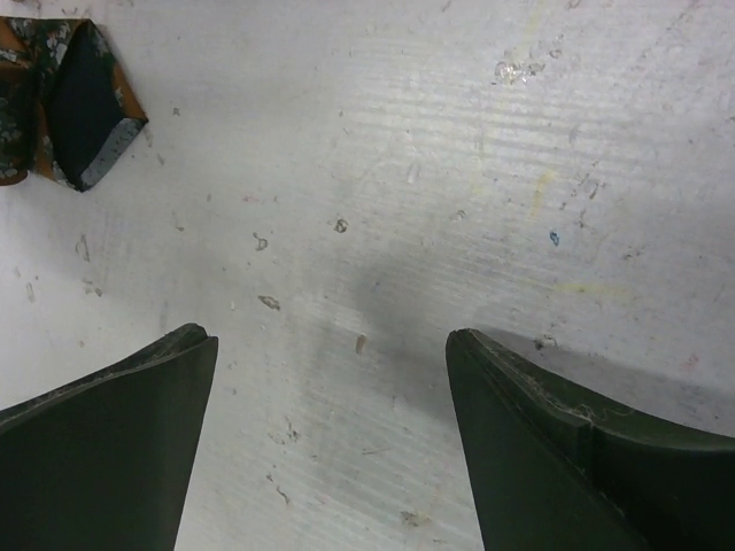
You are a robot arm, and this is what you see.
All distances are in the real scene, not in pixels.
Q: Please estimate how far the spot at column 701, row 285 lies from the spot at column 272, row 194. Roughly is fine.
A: 140 millimetres
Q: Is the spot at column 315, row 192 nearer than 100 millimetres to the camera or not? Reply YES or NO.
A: NO
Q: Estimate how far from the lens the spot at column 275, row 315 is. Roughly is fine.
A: 197 millimetres
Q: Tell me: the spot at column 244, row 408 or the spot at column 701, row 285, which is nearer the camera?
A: The spot at column 701, row 285
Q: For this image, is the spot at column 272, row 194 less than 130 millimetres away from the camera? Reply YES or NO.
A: NO
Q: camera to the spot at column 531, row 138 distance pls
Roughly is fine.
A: 148 millimetres
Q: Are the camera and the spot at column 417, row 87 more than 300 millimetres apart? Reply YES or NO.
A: NO
